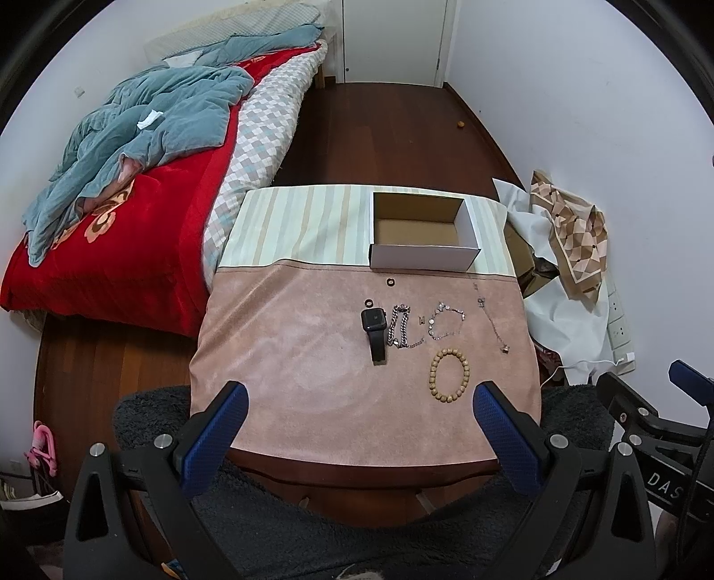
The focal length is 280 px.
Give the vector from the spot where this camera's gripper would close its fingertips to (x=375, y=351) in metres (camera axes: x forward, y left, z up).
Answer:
(0.253, -0.024, -0.034)

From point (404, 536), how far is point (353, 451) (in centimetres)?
14.5

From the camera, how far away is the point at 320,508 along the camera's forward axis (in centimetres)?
66.5

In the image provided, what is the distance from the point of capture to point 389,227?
0.510 metres

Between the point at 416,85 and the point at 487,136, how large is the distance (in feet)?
3.331

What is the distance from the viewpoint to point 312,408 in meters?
0.373

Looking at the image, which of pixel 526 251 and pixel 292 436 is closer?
pixel 292 436

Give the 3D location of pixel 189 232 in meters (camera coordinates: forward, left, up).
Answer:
(0.444, 0.327, 0.137)

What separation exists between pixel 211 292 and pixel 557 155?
130.5cm

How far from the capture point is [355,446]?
0.351 metres

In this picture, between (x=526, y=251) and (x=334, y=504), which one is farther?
(x=526, y=251)

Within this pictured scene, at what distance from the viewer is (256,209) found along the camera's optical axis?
0.534 metres

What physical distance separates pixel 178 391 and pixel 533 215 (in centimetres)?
114.7

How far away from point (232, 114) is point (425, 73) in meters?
1.991

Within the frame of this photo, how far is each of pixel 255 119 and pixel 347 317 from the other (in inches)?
27.53

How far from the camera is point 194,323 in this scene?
0.579 meters

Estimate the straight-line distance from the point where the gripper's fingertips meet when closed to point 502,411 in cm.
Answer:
7.0

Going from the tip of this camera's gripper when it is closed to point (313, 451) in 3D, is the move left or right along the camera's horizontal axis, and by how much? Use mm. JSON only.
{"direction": "left", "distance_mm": 65}

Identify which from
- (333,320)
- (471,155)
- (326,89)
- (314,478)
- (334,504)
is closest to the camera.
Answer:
(314,478)

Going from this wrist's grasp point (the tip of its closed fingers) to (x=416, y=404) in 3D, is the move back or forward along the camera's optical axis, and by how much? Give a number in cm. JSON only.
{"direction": "forward", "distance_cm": 24.7}

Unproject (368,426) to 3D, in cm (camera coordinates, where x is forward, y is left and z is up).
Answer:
(36.4, -1.3, -17.7)

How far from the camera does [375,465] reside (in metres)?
0.339

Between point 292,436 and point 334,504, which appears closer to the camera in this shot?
point 292,436

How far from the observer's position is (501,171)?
4.219 ft

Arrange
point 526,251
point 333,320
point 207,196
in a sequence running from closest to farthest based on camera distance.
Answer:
point 333,320 < point 207,196 < point 526,251

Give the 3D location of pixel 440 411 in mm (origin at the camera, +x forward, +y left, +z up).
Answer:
(373, -121, -161)

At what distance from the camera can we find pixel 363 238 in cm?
50.0
